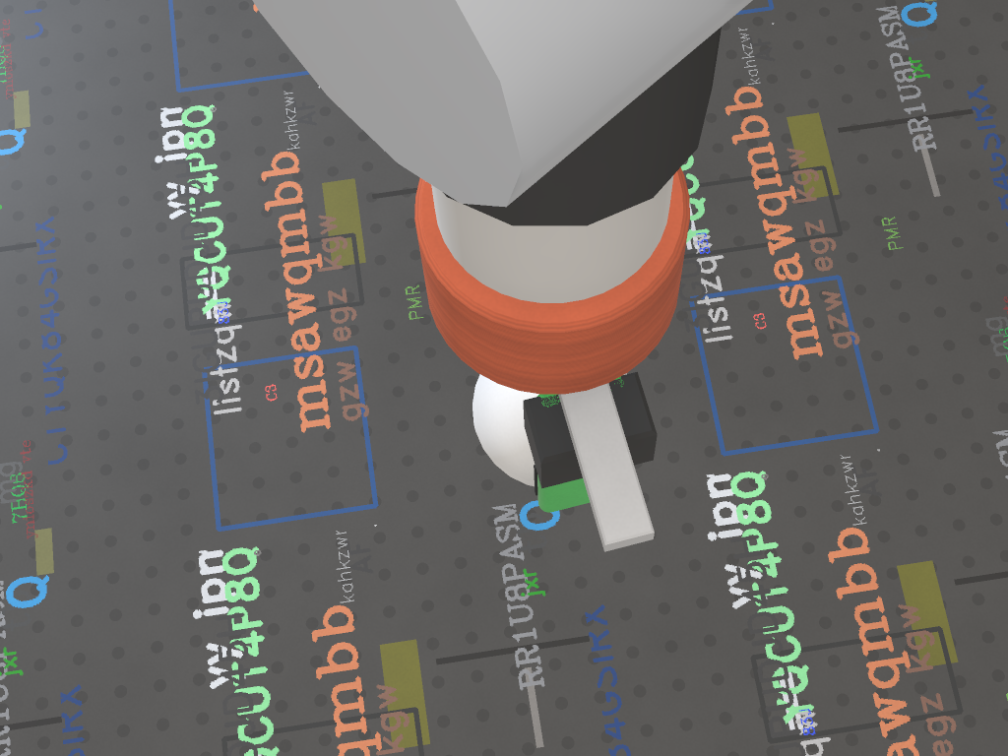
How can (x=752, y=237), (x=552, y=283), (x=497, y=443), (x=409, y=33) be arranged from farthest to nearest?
(x=752, y=237)
(x=497, y=443)
(x=552, y=283)
(x=409, y=33)

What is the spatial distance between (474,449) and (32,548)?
0.153 metres

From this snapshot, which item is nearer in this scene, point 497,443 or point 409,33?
point 409,33

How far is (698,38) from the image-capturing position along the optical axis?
247mm

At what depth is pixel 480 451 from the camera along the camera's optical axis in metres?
0.578

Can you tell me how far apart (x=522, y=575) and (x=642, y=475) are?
0.054 m

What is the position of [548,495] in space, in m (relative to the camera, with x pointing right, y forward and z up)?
(0.012, 0.434, -0.030)

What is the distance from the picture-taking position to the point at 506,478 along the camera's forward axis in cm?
57.5

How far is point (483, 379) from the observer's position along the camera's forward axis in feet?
1.484

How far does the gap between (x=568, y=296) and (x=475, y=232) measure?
1.05 inches

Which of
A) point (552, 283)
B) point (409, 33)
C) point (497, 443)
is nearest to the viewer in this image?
point (409, 33)

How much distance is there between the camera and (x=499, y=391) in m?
0.445

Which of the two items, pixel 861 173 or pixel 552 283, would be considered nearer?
pixel 552 283

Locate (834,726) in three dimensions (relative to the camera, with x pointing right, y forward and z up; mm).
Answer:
(106, 542, -112)

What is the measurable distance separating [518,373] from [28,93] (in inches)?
13.46

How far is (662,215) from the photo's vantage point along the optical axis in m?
0.335

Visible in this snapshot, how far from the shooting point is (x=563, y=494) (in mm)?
436

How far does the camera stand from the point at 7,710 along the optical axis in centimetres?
54.8

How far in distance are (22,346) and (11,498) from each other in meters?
0.056

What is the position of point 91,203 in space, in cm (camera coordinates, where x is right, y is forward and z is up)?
(-15.1, 61.7, 6.4)

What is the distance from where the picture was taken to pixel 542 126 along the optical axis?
0.224m
